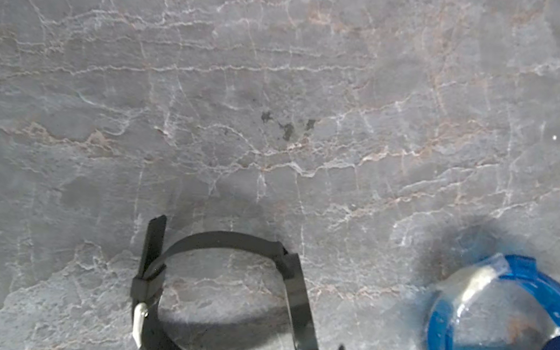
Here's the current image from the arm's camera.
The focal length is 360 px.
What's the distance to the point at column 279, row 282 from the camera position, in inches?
6.3 in.
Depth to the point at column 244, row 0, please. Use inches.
6.3 in.
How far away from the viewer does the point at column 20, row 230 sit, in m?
0.141 m.
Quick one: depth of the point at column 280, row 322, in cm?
16.0 cm.
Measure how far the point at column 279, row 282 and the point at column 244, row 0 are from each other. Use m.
0.118 m.
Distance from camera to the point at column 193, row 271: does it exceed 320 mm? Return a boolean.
False
